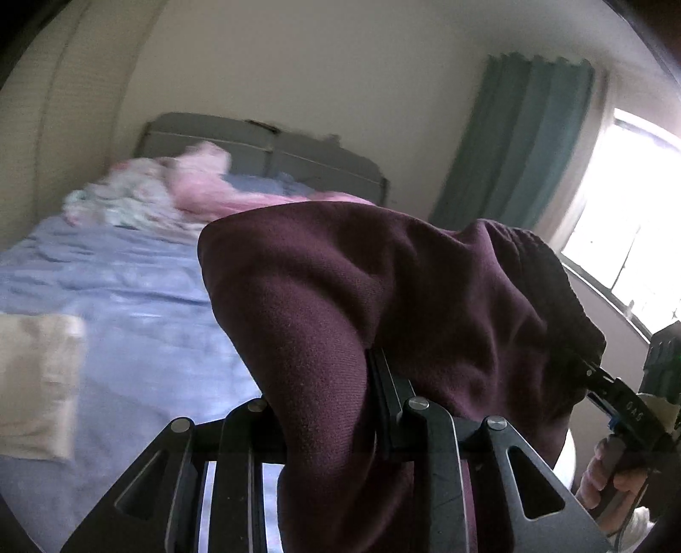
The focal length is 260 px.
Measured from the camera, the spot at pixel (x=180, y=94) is 123cm away.
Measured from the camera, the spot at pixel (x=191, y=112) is 126cm away.
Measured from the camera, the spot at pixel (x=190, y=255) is 53cm away.
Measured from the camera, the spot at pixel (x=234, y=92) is 137cm away.
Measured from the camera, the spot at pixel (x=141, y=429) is 23cm away.
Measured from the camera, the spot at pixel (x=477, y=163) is 177cm away.
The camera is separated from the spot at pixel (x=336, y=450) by 7cm.
